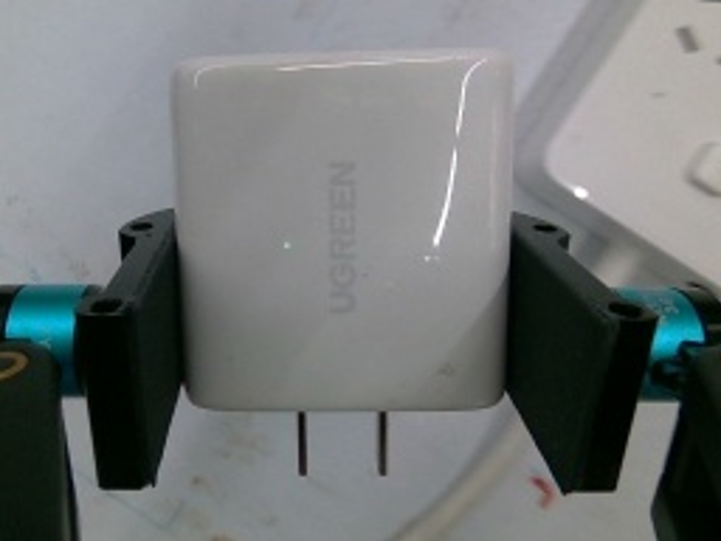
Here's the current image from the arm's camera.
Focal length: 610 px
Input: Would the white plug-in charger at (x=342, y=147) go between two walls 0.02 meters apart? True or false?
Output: false
